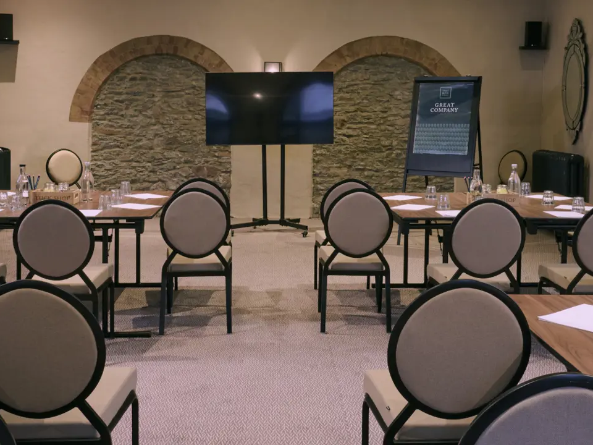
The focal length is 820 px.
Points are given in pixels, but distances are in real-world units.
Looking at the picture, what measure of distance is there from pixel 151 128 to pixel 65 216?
6139 mm

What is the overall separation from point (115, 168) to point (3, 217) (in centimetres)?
528

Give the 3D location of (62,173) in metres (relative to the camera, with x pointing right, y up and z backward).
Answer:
(-2.51, 0.52, -8.82)

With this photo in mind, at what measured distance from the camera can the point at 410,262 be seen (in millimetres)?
7428

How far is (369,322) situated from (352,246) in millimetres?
633

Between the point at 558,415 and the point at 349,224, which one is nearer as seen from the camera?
the point at 558,415

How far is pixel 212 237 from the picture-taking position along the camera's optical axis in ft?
15.6

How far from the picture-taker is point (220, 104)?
8891 mm

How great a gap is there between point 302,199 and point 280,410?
21.8 ft

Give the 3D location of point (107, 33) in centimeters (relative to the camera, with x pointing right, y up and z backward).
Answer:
(-224, 224, -977)

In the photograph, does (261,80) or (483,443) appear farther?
(261,80)

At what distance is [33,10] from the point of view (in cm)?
971

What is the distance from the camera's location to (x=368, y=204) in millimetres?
4770

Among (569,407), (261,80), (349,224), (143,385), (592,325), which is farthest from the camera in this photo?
(261,80)

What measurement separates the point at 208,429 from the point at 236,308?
2.20 metres

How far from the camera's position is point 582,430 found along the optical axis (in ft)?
4.63

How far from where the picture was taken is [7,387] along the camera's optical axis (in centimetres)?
227

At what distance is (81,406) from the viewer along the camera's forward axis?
2.32 metres

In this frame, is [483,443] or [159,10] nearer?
[483,443]

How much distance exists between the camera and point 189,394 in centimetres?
386

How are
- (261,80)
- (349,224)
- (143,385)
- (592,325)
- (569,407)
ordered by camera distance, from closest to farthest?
(569,407) < (592,325) < (143,385) < (349,224) < (261,80)

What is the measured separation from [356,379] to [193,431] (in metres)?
1.01

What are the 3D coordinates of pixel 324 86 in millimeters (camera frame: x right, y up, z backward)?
(305, 1471, -8904)
